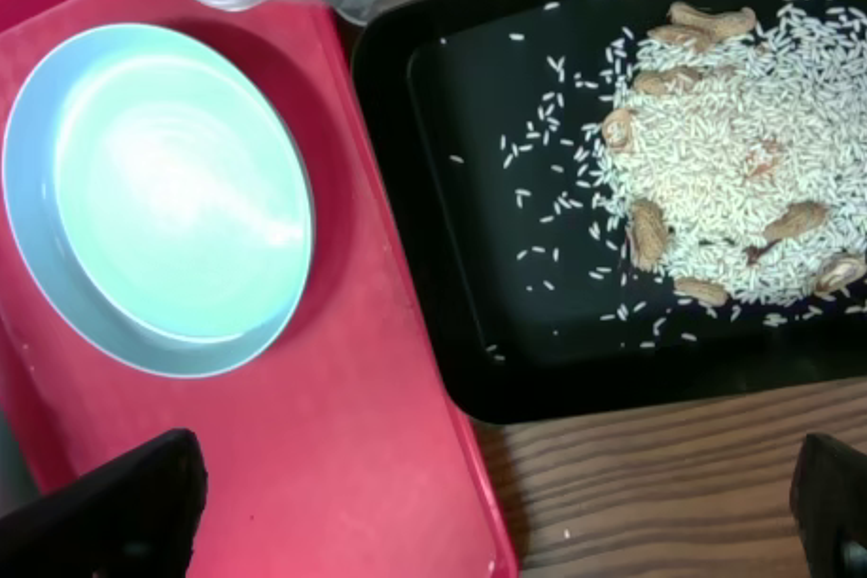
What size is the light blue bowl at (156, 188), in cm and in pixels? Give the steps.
Actual size ≈ 18.5 cm
Edge pixels: (63, 42), (252, 357)
Apparent size = √((252 − 63)² + (357 − 42)²) = 367 px
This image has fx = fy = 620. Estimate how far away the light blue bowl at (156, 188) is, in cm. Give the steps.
Depth = focal length × actual size / apparent size = 620 × 18.5 / 367 = 31.3 cm
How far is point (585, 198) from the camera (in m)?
0.284
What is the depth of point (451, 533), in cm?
34.6
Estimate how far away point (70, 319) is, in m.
0.344
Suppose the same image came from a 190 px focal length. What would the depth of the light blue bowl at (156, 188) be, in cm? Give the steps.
Depth = focal length × actual size / apparent size = 190 × 18.5 / 367 = 9.6 cm
